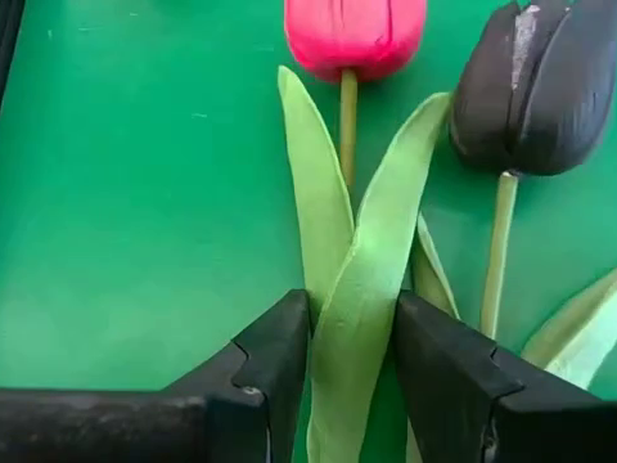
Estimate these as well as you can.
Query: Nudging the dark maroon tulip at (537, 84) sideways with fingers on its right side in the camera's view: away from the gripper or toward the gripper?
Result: toward the gripper
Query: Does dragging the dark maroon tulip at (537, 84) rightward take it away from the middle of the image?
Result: yes
